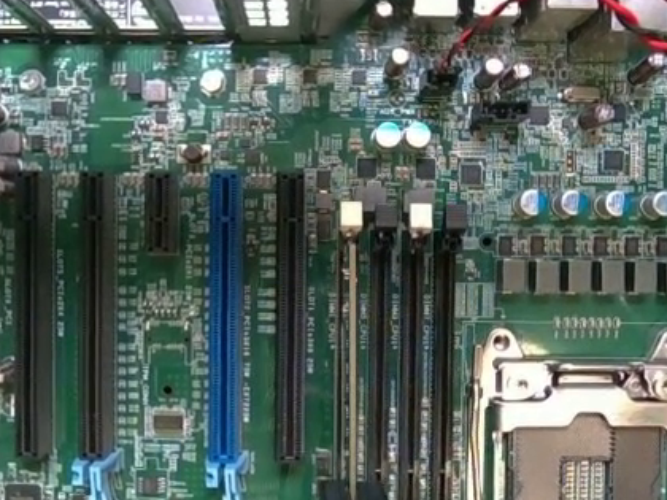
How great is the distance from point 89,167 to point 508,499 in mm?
173

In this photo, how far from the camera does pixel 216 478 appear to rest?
186 millimetres

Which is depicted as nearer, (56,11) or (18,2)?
(18,2)

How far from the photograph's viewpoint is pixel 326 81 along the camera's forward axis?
0.668 ft

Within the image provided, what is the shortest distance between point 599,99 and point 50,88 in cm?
17.8

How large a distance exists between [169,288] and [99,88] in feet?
0.226

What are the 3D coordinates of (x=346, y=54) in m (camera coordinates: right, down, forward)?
(0.004, -0.063, 0.204)

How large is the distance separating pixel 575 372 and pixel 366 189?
8.9 centimetres

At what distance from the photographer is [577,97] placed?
20.6 cm

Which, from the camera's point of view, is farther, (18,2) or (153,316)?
(153,316)

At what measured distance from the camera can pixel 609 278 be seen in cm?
20.0

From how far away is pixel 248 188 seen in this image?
0.663 ft

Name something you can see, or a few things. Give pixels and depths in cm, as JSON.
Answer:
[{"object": "CPU socket", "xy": [585, 467], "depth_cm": 20.3}]

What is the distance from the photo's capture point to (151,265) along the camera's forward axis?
7.89 inches

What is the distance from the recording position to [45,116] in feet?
0.654

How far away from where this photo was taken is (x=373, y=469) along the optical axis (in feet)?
0.658

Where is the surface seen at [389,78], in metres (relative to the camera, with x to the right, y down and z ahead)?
(0.018, -0.055, 0.204)
